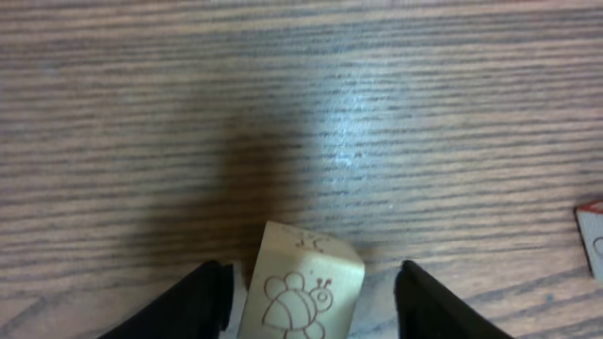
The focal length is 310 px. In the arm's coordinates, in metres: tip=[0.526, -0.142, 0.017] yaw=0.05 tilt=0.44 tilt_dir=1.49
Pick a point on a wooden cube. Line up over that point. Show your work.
Wooden cube: at (308, 272)
Where the gripper would land: (298, 278)
Error right in the image ≈ 0.002 m
Error up in the image ≈ 0.006 m
Image right, in the arm's axes = (cos(yaw), sin(yaw)) = (cos(0.05), sin(0.05)) = (0.999, 0.050)
Image up, in the arm's axes = (-sin(yaw), cos(yaw)) = (-0.050, 0.999)
Move = error right × image right + error up × image up = 0.002 × (0.999, 0.050) + 0.006 × (-0.050, 0.999) = (0.002, 0.006) m
Target = tip + move = (0.526, -0.142) + (0.002, 0.006) = (0.528, -0.136) m
Distance to move = √(0.002² + 0.006²) = 0.006 m
Lined up before moving (within 0.02 m)? 0.006 < 0.02, so yes
